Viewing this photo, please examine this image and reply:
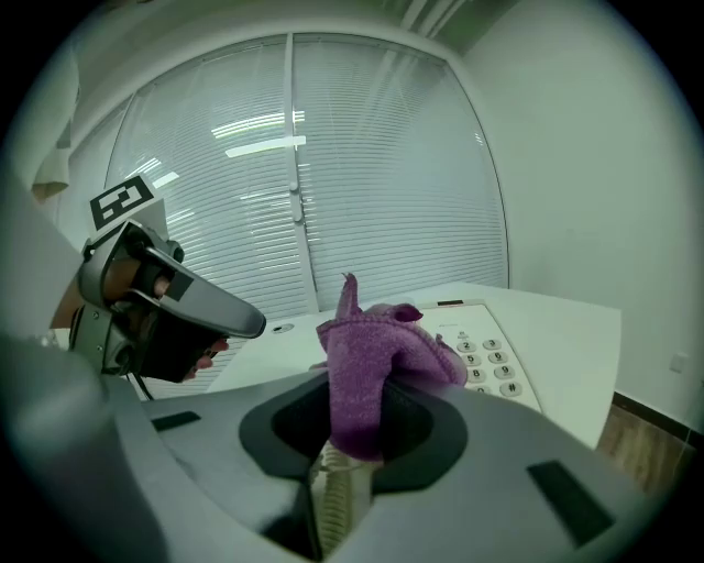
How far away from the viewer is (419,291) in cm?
62.1

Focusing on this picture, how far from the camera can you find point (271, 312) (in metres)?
0.549

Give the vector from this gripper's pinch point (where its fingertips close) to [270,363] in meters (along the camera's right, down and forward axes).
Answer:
(-0.152, 0.099, 0.173)

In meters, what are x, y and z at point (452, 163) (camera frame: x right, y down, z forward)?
(0.498, -0.607, 0.658)

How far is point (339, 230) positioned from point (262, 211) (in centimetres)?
27.9

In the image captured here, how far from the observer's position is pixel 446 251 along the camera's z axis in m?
0.690

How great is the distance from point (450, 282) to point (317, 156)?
773 mm

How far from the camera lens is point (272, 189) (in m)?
0.502

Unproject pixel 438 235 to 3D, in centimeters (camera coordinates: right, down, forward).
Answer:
(37.3, -21.1, 67.3)

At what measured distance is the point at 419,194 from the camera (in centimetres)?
63.3

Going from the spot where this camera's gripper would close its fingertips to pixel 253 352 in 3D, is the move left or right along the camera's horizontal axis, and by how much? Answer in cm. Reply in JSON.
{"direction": "left", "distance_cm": 21.8}

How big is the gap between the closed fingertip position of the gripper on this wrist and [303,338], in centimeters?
30.3

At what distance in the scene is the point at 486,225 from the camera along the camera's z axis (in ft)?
2.437

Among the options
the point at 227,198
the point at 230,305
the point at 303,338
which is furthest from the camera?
the point at 227,198

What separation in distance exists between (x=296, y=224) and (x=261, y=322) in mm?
498

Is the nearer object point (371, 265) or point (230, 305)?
point (230, 305)

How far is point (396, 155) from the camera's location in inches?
23.33

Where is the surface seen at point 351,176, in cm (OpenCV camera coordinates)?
(-0.9, -40.5, 56.5)

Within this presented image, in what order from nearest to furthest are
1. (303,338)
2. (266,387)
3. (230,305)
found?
(266,387) → (230,305) → (303,338)

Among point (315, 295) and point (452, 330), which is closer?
point (452, 330)

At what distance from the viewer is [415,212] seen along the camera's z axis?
25.08 inches

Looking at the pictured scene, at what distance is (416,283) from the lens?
26.35 inches

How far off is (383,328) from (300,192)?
1.955 feet

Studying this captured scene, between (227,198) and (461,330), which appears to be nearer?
(461,330)

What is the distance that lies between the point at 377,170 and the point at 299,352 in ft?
2.224

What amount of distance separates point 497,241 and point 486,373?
3.359 ft

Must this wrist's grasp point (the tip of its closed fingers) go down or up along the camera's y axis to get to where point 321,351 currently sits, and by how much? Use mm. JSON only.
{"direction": "down", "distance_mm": 79}
